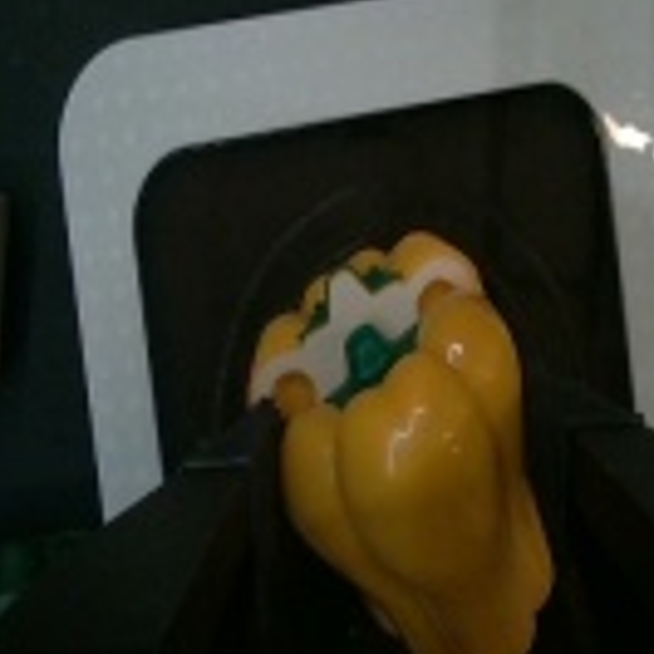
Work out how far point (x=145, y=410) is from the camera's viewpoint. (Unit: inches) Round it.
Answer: That's 7 inches.
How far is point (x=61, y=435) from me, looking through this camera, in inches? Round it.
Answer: I'd estimate 8 inches.
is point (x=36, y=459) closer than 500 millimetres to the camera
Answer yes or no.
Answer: Yes
